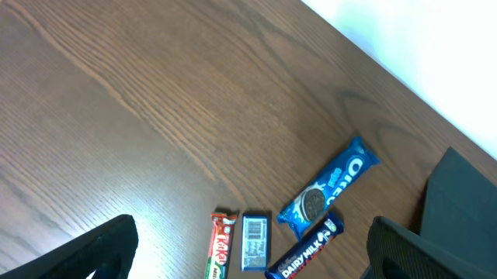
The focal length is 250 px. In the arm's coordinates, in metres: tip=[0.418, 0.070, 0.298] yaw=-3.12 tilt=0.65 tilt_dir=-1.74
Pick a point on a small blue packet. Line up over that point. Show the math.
Small blue packet: at (344, 170)
Going straight down, the gripper lands at: (221, 196)
Gap right in the image ≈ 0.184 m
Gap up in the image ≈ 0.040 m
Image right, in the arm's axes = (cos(yaw), sin(yaw)) = (cos(-3.12), sin(-3.12)) = (-1.000, -0.022)
Image up, in the arm's axes = (-sin(yaw), cos(yaw)) = (0.022, -1.000)
Move = gap right × image right + gap up × image up = 0.184 × (-1.000, -0.022) + 0.040 × (0.022, -1.000) = (-0.183, -0.044) m
Target = tip + move = (0.418, 0.070) + (-0.183, -0.044) = (0.235, 0.026) m
Distance to move = √((-0.183)² + (-0.044)²) = 0.188 m
Already lined up (within 0.02 m)? 0.188 ≥ 0.02, so no
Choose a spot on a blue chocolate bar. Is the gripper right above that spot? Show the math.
Blue chocolate bar: at (323, 229)
Going straight down, the gripper lands at: (221, 196)
Gap right in the image ≈ 0.159 m
Gap up in the image ≈ -0.051 m
Image right, in the arm's axes = (cos(yaw), sin(yaw)) = (cos(-3.12), sin(-3.12)) = (-1.000, -0.022)
Image up, in the arm's axes = (-sin(yaw), cos(yaw)) = (0.022, -1.000)
Move = gap right × image right + gap up × image up = 0.159 × (-1.000, -0.022) + (-0.051) × (0.022, -1.000) = (-0.160, 0.048) m
Target = tip + move = (0.418, 0.070) + (-0.160, 0.048) = (0.258, 0.118) m
Distance to move = √((-0.160)² + 0.048²) = 0.167 m
Lined up (within 0.02 m)? 0.167 ≥ 0.02, so no
